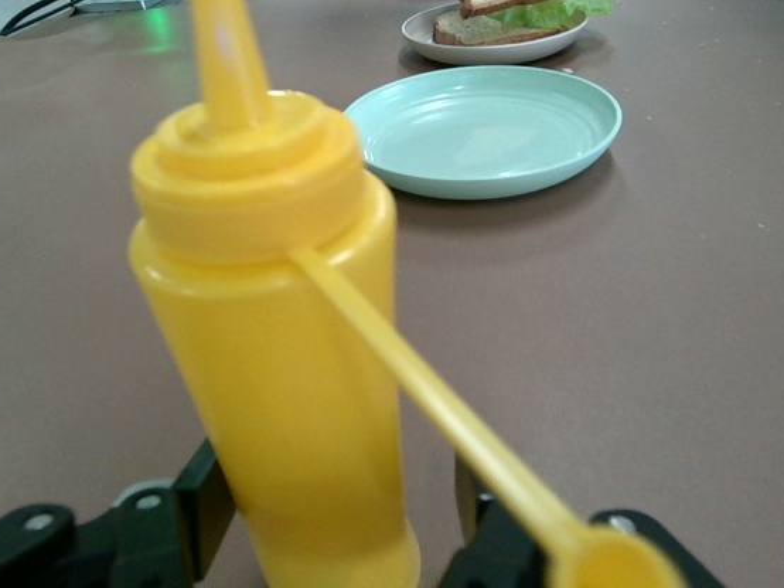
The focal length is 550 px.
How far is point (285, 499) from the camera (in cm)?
11.4
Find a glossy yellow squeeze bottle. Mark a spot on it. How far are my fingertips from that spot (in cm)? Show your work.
Where the fingertips would meet: pixel (352, 449), depth ≈ 16.4 cm
Glossy yellow squeeze bottle: pixel (251, 177), depth ≈ 7.5 cm
Forward = object depth − fingertip depth = 7.5 − 16.4 = -8.9 cm
Right of the fingertips ≈ -0.8 cm
Down from the fingertips ≈ -7.0 cm
Distance = √(forward² + right² + down²) = √((-8.9)² + (-0.8)² + (-7.0)²) = 11.4 cm
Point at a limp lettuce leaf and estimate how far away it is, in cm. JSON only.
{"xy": [559, 13], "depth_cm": 55.2}
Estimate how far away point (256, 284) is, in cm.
7.9
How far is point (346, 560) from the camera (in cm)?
12.9
